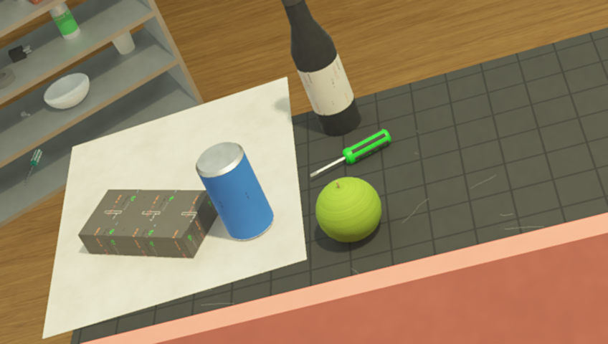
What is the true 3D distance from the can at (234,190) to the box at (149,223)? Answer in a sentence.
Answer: The straight-line distance between the can at (234,190) and the box at (149,223) is 0.5 ft.
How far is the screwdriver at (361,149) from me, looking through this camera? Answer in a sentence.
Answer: By my estimate, the screwdriver at (361,149) is 4.9 ft from the camera.
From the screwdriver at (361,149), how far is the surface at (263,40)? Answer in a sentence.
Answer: The estimated distance from the surface at (263,40) to the screwdriver at (361,149) is 6.2 ft.
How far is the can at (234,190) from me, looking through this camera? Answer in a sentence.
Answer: The range from the camera to the can at (234,190) is 4.6 ft.
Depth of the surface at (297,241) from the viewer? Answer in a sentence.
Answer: The surface at (297,241) appears at a camera distance of 4.7 ft.
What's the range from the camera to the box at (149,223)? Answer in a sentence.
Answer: The distance from the camera to the box at (149,223) is 4.9 ft.
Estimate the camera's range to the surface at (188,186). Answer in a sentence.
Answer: The z-distance from the camera to the surface at (188,186) is 5.2 ft.
